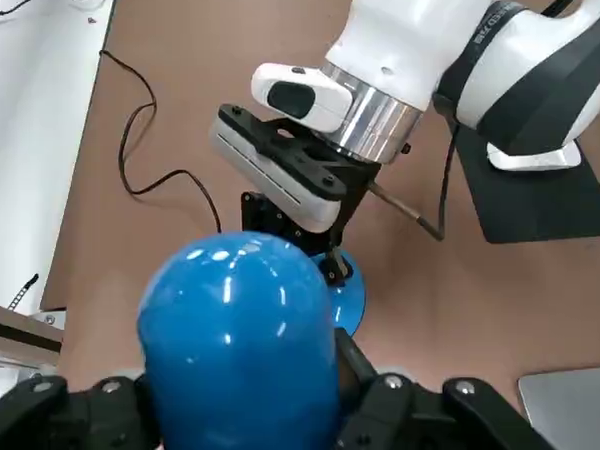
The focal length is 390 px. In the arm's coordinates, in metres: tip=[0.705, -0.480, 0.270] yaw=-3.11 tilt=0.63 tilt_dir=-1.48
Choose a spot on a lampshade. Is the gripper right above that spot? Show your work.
Lampshade: pixel (238, 320)
Going straight down, the gripper lands at: (273, 341)
Gap right in the image: about -0.001 m
Gap up in the image: about -0.008 m (measured in the arm's xy plane; from this camera angle, the point appears above the landing spot)
Image right, in the arm's axes = (cos(yaw), sin(yaw)) = (cos(-3.11), sin(-3.11)) = (-1.000, -0.032)
Image up, in the arm's axes = (-sin(yaw), cos(yaw)) = (0.032, -1.000)
Move = gap right * image right + gap up * image up = -0.001 * (-1.000, -0.032) + (-0.008) * (0.032, -1.000) = (0.001, 0.008) m
Goal = tip + move = (0.705, -0.480) + (0.001, 0.008) = (0.706, -0.472) m
Distance to move = sqrt(0.001^2 + 0.008^2) = 0.008 m
Lined up (within 0.02 m)? 0.008 < 0.02, so yes
